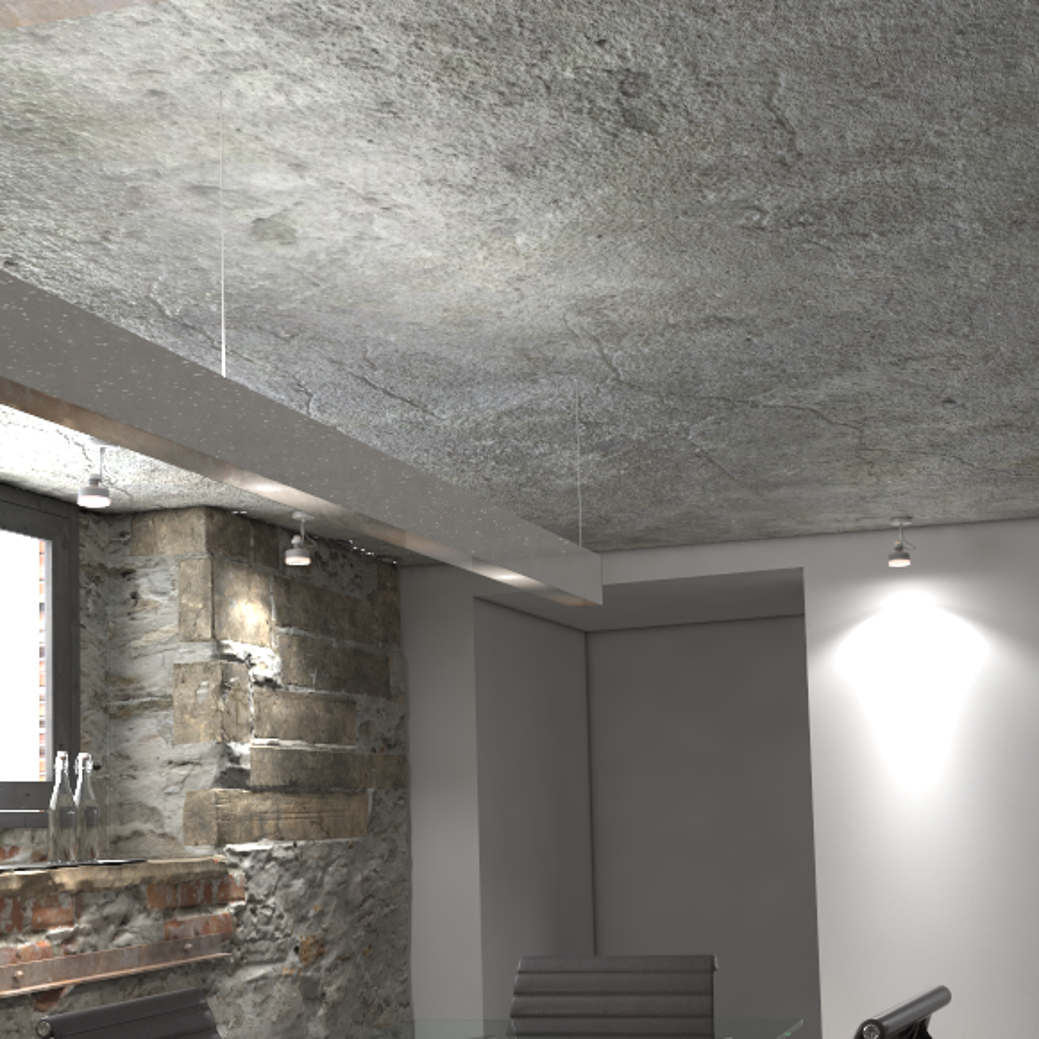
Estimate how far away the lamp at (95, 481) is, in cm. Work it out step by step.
Opposite edges: (94, 441), (93, 509)
Actual span ≈ 17.2 cm
Span in pixels = √((94 - 93)² + (509 - 441)²) = 68 px
Focal length ≈ 1590 px
Depth = focal length · actual span / span in pixels = 1590 · 17.2 / 68 = 402.2 cm
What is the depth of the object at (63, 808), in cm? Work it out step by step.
Opposite edges: (61, 750), (61, 863)
Actual span ≈ 30.0 cm
Span in pixels = 863 - 750 = 113 px
Depth = focal length · actual span / span in pixels = 1590 · 30.0 / 113 = 422.1 cm
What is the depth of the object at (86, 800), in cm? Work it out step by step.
Opposite edges: (86, 752), (89, 862)
Actual span ≈ 29.8 cm
Span in pixels = √((89 - 86)² + (862 - 752)²) = 110 px
Depth = focal length · actual span / span in pixels = 1590 · 29.8 / 110 = 430.7 cm
